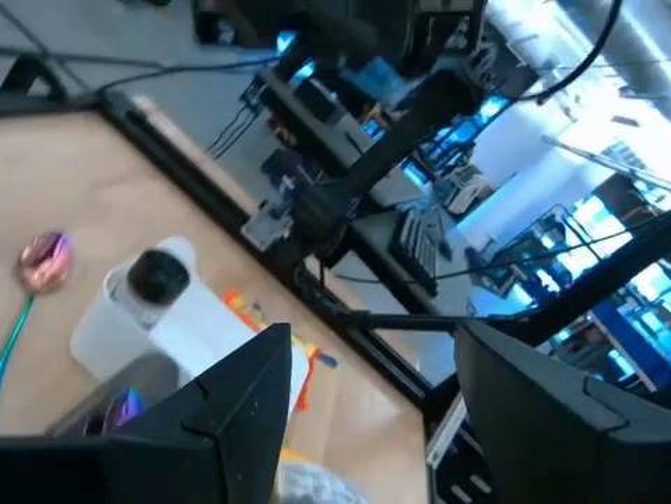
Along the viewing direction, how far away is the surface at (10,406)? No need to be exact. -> 314mm
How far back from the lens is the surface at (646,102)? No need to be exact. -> 3948mm
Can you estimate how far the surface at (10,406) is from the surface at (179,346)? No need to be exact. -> 171mm
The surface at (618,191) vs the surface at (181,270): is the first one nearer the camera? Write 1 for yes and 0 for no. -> 0
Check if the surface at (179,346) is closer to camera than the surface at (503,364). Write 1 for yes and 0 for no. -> 0
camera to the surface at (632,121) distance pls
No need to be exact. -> 4053mm
